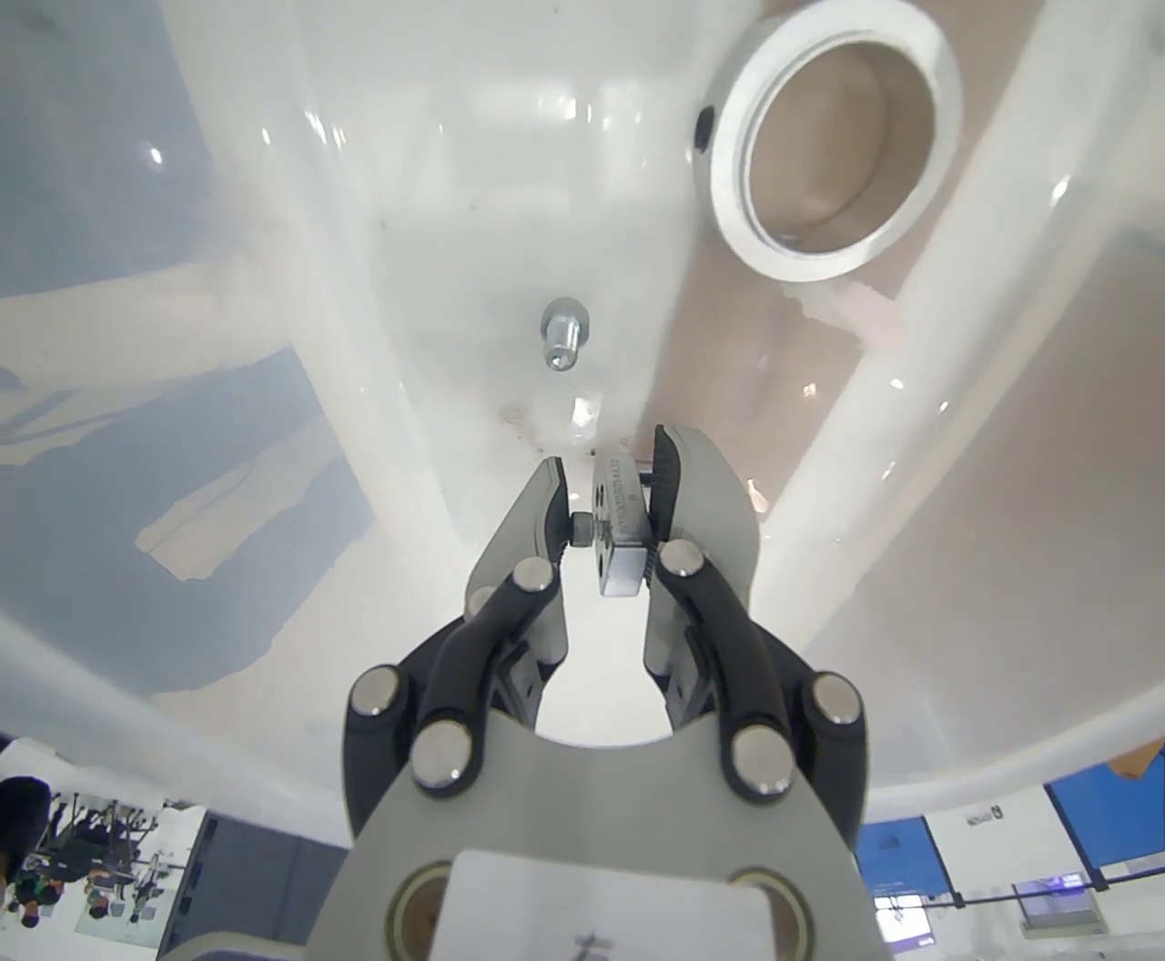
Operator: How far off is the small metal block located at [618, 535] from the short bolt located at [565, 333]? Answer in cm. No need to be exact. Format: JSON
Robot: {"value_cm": 5}
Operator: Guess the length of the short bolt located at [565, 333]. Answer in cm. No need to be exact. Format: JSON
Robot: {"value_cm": 2}
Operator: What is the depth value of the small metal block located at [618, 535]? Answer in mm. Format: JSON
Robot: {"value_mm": 109}
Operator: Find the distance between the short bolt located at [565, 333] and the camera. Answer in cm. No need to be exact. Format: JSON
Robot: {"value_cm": 11}
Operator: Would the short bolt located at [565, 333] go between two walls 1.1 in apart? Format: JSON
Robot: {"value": true}
